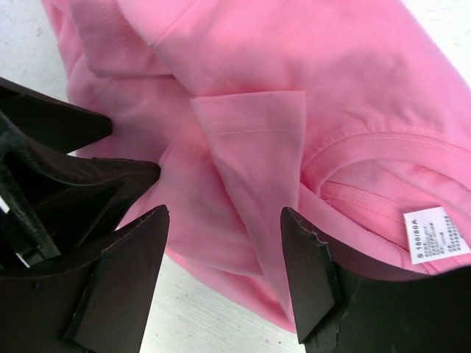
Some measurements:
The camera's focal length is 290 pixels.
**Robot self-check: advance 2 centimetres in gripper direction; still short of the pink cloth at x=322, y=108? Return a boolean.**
True

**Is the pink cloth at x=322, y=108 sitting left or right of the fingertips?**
Right.

